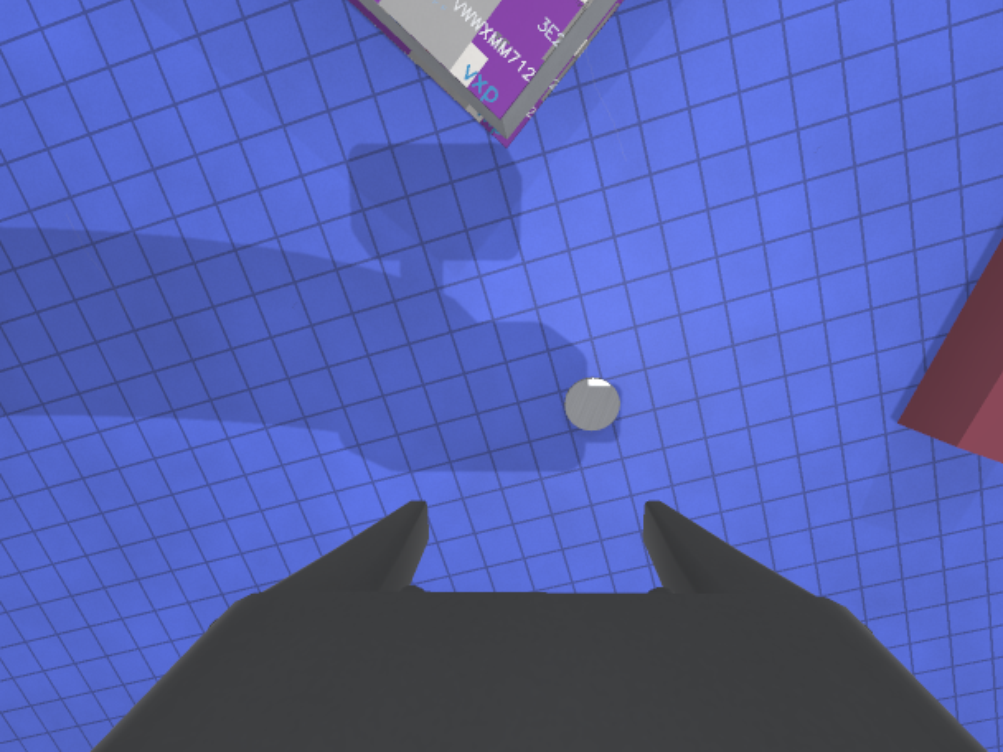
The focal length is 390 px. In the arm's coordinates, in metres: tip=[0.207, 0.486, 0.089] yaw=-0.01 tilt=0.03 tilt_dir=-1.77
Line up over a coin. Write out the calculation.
Coin: at (591, 404)
Spot straight below the gripper: (535, 440)
Offset right in the picture ≈ 0.022 m
Offset up in the picture ≈ 0.016 m
Picture right, in the arm's axes = (cos(yaw), sin(yaw)) = (cos(-0.01), sin(-0.01)) = (1.000, -0.010)
Picture up, in the arm's axes = (-sin(yaw), cos(yaw)) = (0.010, 1.000)
Move = offset right * picture right + offset up * picture up = 0.022 * (1.000, -0.010) + 0.016 * (0.010, 1.000) = (0.022, 0.016) m
Goal = tip + move = (0.207, 0.486) + (0.022, 0.016) = (0.229, 0.502) m
Distance to move = sqrt(0.022^2 + 0.016^2) = 0.027 m
Lined up before the move (within 0.02 m)? 0.027 >= 0.02, so no
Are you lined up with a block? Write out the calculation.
Block: at (1000, 360)
Spot straight below the gripper: (535, 440)
Offset right in the picture ≈ 0.151 m
Offset up in the picture ≈ 0.037 m
Picture right, in the arm's axes = (cos(yaw), sin(yaw)) = (cos(-0.01), sin(-0.01)) = (1.000, -0.010)
Picture up, in the arm's axes = (-sin(yaw), cos(yaw)) = (0.010, 1.000)
Move = offset right * picture right + offset up * picture up = 0.151 * (1.000, -0.010) + 0.037 * (0.010, 1.000) = (0.151, 0.035) m
Goal = tip + move = (0.207, 0.486) + (0.151, 0.035) = (0.358, 0.521) m
Distance to move = sqrt(0.151^2 + 0.035^2) = 0.155 m
Lined up (within 0.02 m)? 0.155 >= 0.02, so no
